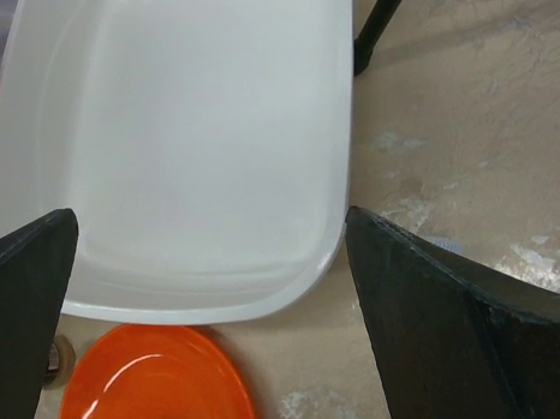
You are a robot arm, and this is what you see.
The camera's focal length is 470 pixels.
The separation between the fingertips and the orange round plate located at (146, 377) measures 9.0 inches.
